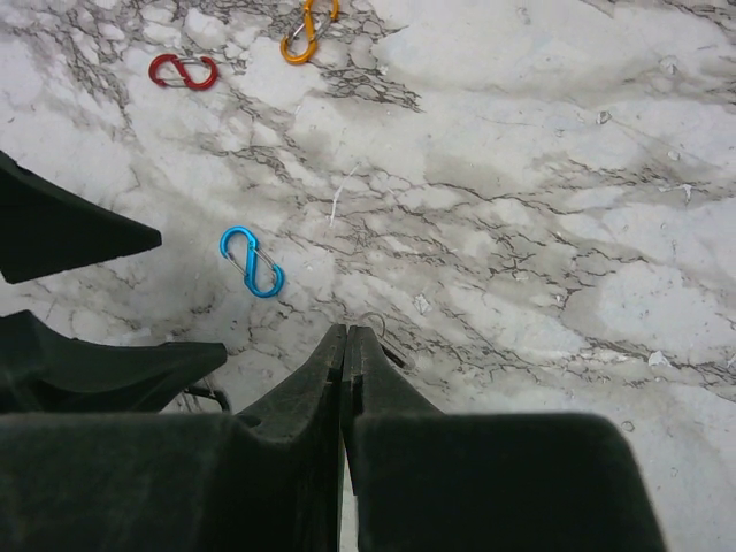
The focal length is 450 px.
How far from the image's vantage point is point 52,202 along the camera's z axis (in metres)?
0.207

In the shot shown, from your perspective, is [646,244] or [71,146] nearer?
[646,244]

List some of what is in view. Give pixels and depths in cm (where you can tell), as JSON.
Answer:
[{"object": "blue S-clip", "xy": [251, 260], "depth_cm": 27.5}, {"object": "thin wire keyring", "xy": [380, 328]}]

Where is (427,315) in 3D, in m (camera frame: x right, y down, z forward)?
(0.032, 0.021, 0.254)

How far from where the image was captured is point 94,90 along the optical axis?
0.323 meters

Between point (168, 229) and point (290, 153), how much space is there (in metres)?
0.095

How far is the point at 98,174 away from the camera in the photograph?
312 mm

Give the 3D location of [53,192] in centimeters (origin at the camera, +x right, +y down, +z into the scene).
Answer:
(-14.7, -4.0, 20.8)

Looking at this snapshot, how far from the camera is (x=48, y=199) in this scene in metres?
0.205

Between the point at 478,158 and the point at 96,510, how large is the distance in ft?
0.849

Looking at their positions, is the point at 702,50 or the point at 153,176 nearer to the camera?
the point at 702,50

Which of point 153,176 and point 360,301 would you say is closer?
point 360,301

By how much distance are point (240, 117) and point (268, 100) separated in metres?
0.021

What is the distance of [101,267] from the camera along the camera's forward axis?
30.1cm

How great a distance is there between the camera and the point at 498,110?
26.2 cm

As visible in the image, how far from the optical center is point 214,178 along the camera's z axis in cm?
29.3

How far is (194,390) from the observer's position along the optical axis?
271 millimetres

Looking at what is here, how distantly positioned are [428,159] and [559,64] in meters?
0.092
